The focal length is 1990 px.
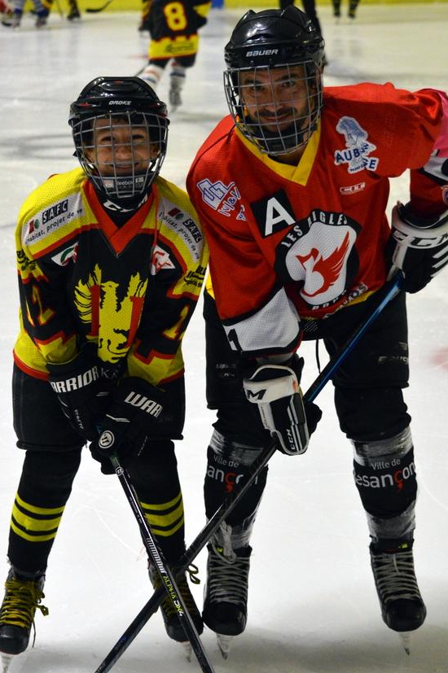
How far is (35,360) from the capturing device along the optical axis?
323 cm

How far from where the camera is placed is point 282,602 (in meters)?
3.52

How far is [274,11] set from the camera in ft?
10.0

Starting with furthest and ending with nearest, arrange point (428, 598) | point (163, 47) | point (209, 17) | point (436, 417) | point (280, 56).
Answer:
1. point (209, 17)
2. point (163, 47)
3. point (436, 417)
4. point (428, 598)
5. point (280, 56)

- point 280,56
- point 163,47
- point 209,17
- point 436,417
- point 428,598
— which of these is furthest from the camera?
point 209,17

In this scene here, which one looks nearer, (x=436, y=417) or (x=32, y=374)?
(x=32, y=374)

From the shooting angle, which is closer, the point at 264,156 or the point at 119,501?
the point at 264,156

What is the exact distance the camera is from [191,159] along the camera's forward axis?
9.12 m

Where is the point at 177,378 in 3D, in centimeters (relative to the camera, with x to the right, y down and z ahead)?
(-8, 7, 333)

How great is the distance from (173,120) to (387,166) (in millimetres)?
8184

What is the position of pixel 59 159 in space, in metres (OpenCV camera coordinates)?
(-0.79, -0.85, 9.49)

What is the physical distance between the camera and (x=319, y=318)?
334 cm

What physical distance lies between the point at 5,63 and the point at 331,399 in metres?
11.6

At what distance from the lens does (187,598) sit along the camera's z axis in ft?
10.9

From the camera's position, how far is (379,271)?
133 inches

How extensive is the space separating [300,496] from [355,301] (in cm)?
90

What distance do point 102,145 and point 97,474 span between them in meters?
1.57

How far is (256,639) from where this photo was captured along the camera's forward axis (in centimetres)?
336

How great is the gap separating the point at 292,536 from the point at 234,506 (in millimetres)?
610

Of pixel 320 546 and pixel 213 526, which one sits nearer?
pixel 213 526

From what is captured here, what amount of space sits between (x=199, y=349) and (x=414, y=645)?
2318mm

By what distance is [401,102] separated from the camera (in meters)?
3.09

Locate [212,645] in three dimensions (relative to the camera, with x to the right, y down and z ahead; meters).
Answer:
(-0.02, 0.52, 3.35)
